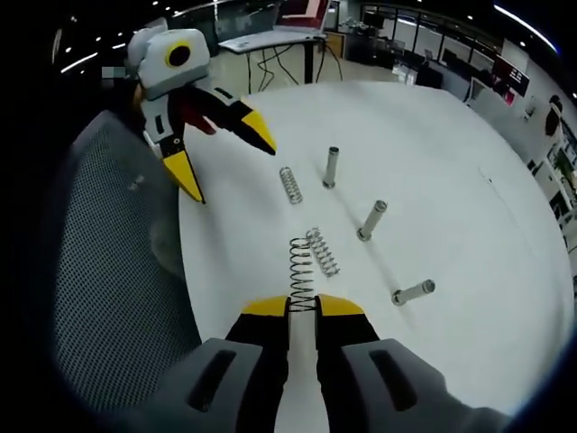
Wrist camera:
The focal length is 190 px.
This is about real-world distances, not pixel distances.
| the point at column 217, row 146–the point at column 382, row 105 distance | 16 inches |
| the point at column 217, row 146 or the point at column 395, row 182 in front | the point at column 395, row 182 |
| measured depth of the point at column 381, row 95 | 18 inches |
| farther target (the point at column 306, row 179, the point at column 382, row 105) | the point at column 382, row 105 |
